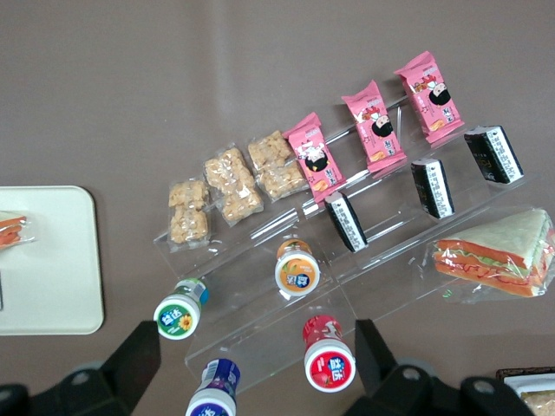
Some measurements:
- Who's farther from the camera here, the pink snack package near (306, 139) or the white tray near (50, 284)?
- The white tray
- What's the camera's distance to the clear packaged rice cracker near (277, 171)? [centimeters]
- ~51.8 cm
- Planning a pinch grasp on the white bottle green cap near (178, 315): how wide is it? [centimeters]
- ~5.3 cm
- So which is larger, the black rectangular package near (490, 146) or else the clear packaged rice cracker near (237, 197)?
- The clear packaged rice cracker
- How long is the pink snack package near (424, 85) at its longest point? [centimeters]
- ~12.0 cm
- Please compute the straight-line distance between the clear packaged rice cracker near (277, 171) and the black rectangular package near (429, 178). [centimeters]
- ~21.7 cm
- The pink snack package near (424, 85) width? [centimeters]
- ~5.1 cm
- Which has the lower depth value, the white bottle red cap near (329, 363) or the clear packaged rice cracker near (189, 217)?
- The white bottle red cap
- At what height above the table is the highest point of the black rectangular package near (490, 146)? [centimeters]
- ~13.9 cm
